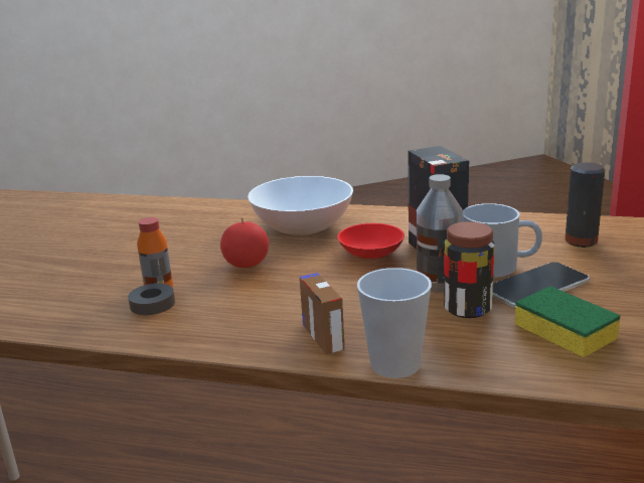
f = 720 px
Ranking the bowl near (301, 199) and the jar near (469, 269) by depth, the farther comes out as the bowl.
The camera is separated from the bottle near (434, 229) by 1.05 meters.
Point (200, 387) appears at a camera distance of 2.46 meters.
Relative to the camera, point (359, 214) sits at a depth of 1.40 meters.
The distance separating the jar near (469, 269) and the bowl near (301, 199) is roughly 0.52 meters.
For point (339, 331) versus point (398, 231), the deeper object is point (398, 231).
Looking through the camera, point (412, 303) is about 0.83 meters away.
